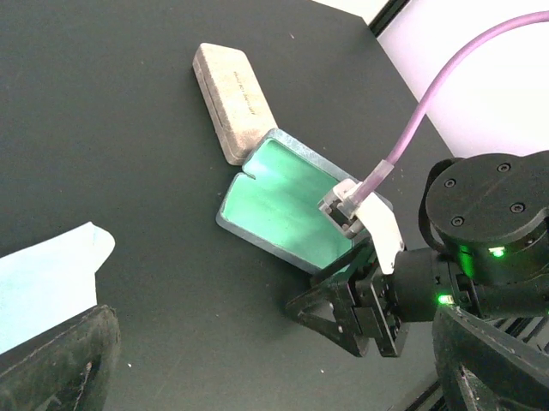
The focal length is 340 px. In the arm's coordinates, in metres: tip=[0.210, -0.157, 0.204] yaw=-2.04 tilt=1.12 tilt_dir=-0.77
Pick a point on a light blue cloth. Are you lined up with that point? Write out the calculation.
Light blue cloth: at (48, 277)
Where the gripper would land if it went straight down: (134, 387)
Gap right in the image ≈ -0.077 m
Gap up in the image ≈ 0.065 m
Image right, in the arm's axes = (cos(yaw), sin(yaw)) = (cos(-2.04), sin(-2.04)) = (-0.452, -0.892)
Image up, in the arm's axes = (-sin(yaw), cos(yaw)) = (0.892, -0.452)
Move = gap right × image right + gap up × image up = -0.077 × (-0.452, -0.892) + 0.065 × (0.892, -0.452) = (0.093, 0.039) m
Goal = tip + move = (0.210, -0.157) + (0.093, 0.039) = (0.303, -0.118) m
Distance to move = √(0.093² + 0.039²) = 0.101 m
Lined up (within 0.02 m)? 0.101 ≥ 0.02, so no
